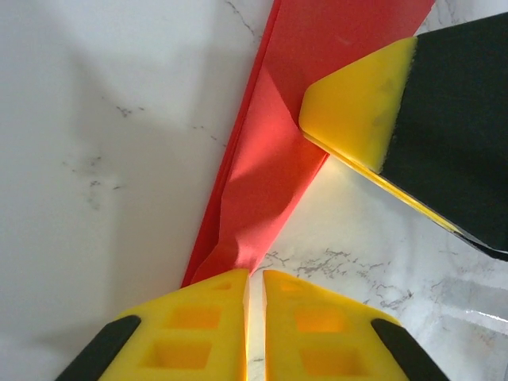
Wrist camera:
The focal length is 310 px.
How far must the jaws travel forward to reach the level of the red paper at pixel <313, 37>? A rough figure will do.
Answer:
Approximately 0.05 metres.
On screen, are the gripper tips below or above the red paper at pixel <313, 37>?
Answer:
Below.
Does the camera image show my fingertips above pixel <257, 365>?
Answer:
Yes.
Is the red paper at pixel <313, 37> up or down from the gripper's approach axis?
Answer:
Up.
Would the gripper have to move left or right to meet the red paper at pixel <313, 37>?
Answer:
Right.
